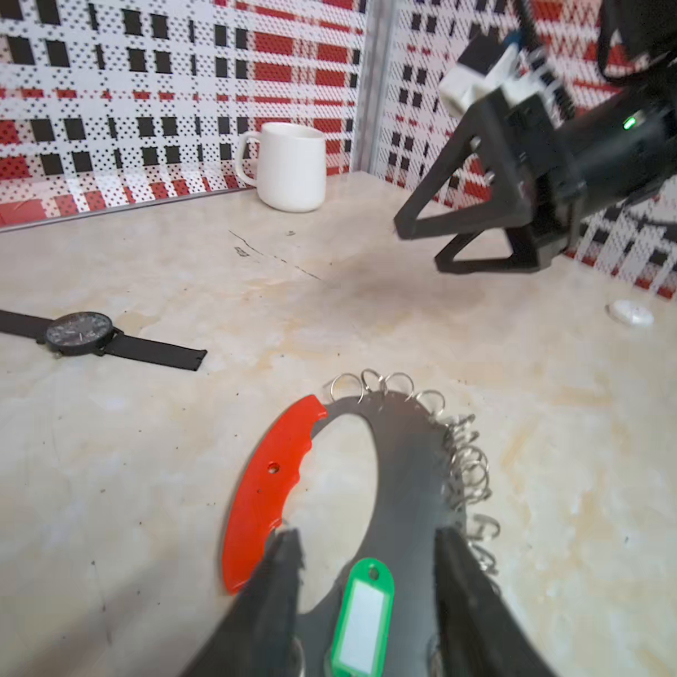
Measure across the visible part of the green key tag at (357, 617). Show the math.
Actual span ≈ 2.3 cm
Edges: (339, 615), (390, 623)
Span in the image = √((390 − 339)² + (623 − 615)²) = 52 px
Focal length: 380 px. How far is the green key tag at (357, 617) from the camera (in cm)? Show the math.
Distance from the camera = focal length × actual span / span in the image = 380 × 2.3 / 52 = 16.8 cm
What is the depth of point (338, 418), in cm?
25.8
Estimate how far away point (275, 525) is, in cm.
19.7
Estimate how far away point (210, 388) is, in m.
0.262
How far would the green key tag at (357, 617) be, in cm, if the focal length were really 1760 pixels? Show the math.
Distance from the camera = focal length × actual span / span in the image = 1760 × 2.3 / 52 = 77.8 cm
